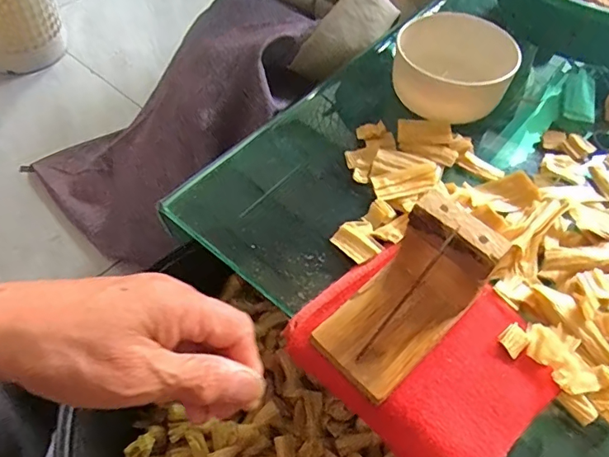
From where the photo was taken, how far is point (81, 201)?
933 millimetres

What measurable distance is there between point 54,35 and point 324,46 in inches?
36.44

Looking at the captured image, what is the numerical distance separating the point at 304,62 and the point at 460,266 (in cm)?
39.8

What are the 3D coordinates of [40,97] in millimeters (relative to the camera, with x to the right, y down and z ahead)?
(-600, -297, 1099)

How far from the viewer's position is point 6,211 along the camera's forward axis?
36.61 inches

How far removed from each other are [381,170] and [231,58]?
0.319m

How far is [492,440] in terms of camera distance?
296 millimetres

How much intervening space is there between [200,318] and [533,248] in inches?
10.06

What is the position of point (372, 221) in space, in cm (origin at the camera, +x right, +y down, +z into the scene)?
(5.5, -0.6, 39.5)

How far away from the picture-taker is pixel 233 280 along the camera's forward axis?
1.572ft

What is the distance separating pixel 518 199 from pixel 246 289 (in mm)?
263

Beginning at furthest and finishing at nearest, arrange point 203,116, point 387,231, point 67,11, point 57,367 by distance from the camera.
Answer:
1. point 67,11
2. point 203,116
3. point 387,231
4. point 57,367

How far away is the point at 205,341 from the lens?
0.249 meters

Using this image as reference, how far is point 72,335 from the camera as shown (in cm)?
21.2

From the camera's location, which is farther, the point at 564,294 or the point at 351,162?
the point at 351,162

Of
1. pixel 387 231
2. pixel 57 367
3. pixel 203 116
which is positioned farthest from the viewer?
pixel 203 116

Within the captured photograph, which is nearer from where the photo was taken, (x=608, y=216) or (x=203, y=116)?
(x=608, y=216)

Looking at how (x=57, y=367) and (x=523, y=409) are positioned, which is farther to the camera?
(x=523, y=409)

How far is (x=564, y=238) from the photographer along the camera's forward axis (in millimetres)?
387

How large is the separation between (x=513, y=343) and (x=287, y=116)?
0.954ft

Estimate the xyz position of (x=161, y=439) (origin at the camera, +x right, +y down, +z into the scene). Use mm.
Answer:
(-132, 194, 446)

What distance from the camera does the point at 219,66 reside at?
65.2 cm

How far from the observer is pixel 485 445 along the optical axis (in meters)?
0.294
